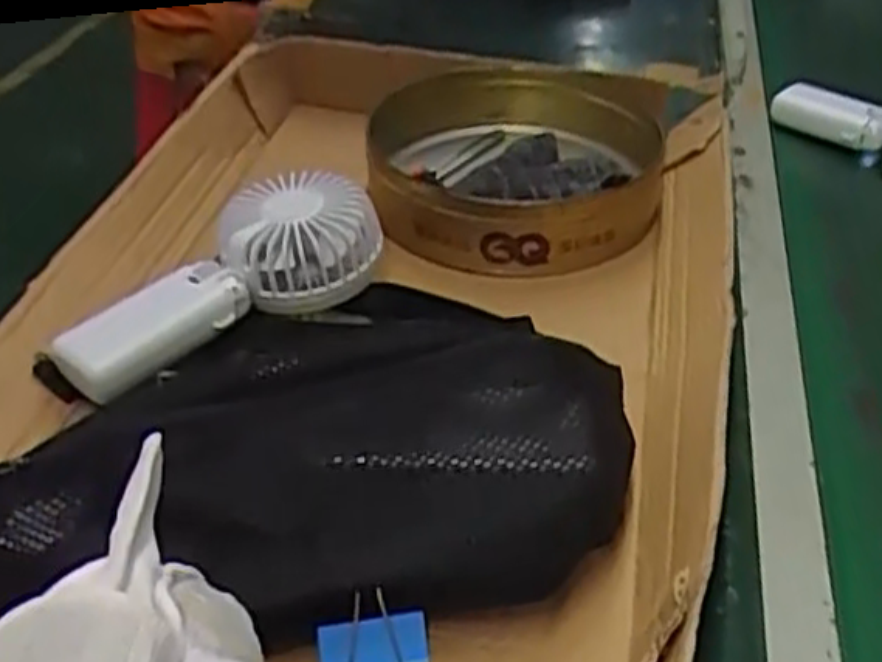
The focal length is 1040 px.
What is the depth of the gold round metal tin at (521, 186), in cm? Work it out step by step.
Opposite edges: (368, 173), (664, 173)
True span ≈ 19.9 cm
Span in the image = 664 - 368 = 296 px
Depth = focal length · true span / span in the image = 1040 · 19.9 / 296 = 69.9 cm
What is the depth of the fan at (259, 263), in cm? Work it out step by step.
Opposite edges: (44, 354), (375, 215)
True span ≈ 19.3 cm
Span in the image = √((375 - 44)² + (354 - 215)²) = 359 px
Depth = focal length · true span / span in the image = 1040 · 19.3 / 359 = 55.9 cm
